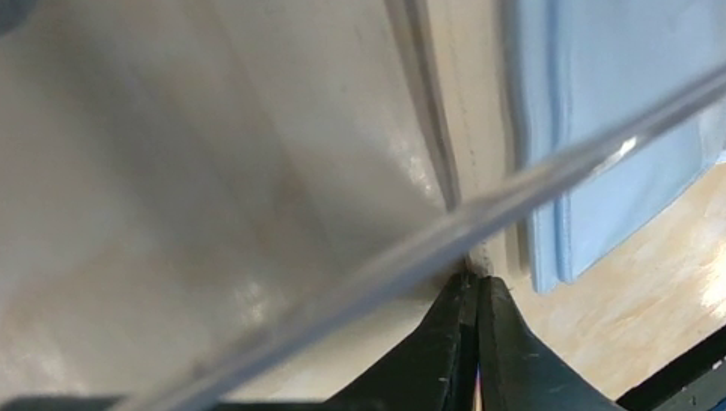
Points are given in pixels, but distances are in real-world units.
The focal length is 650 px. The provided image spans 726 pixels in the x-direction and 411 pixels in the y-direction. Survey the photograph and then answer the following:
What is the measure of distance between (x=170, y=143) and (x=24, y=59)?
0.066 feet

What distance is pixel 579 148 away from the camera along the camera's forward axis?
0.14 metres

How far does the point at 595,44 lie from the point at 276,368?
90 mm

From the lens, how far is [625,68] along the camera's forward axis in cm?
12.7

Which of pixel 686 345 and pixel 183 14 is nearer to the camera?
pixel 183 14

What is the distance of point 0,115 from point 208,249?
36 mm

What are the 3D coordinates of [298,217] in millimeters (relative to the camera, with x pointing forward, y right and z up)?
(114, -10, -2)

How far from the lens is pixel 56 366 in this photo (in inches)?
4.36

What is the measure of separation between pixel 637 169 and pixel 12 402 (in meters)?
0.13

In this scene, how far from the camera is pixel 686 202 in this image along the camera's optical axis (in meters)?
0.17

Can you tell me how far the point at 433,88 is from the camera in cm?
10.9

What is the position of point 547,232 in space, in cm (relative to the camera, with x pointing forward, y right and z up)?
(14.8, 4.3, -0.6)

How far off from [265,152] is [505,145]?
0.05 meters

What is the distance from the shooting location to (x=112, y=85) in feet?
0.28

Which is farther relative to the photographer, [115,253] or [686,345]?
[686,345]

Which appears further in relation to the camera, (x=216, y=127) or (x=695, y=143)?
(x=695, y=143)

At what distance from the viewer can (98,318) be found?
0.11 m

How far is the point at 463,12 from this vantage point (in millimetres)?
102

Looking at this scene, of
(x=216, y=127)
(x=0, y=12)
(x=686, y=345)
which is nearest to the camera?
(x=0, y=12)

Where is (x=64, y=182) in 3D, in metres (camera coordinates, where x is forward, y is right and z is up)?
(0.091, -0.038, 0.003)

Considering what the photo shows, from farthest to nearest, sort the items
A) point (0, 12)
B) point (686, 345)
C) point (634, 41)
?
point (686, 345), point (634, 41), point (0, 12)

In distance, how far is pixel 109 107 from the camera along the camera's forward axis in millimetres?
88
